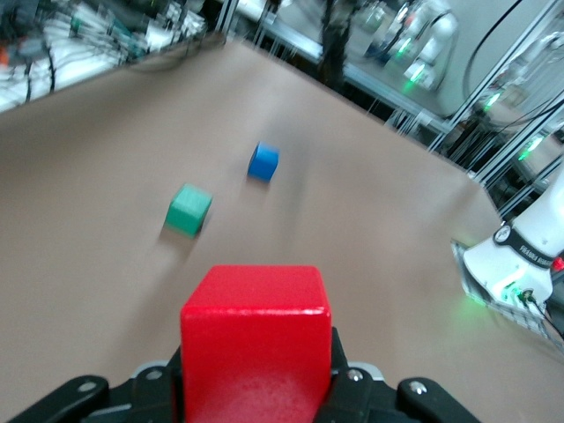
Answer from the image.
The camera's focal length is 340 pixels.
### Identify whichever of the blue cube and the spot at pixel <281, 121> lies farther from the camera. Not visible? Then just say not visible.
spot at pixel <281, 121>

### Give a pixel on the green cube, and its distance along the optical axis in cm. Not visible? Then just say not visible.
<190, 208>, 50 centimeters

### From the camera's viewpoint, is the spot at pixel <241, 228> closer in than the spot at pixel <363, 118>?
Yes

